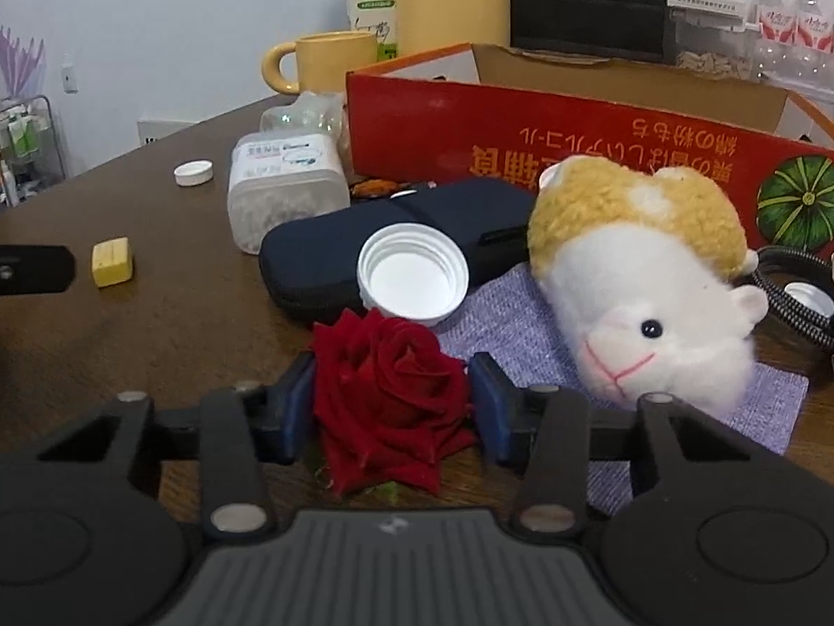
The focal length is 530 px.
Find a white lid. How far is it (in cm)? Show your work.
Pixel: (412, 270)
Edge pixels: (358, 258), (468, 286)
Apparent span = √((468 − 358)² + (286 − 258)²) = 114 px
True span ≈ 4.2 cm
Depth = focal length × true span / apparent span = 530 × 4.2 / 114 = 19.5 cm
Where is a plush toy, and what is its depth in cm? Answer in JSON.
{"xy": [641, 287], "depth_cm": 14.9}
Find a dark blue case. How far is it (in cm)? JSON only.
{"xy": [323, 252], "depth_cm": 22.2}
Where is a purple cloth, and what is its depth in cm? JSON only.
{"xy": [507, 323], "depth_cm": 20.5}
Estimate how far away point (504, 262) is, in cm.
23.3
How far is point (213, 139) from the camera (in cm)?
48.4
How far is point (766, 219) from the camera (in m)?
0.24
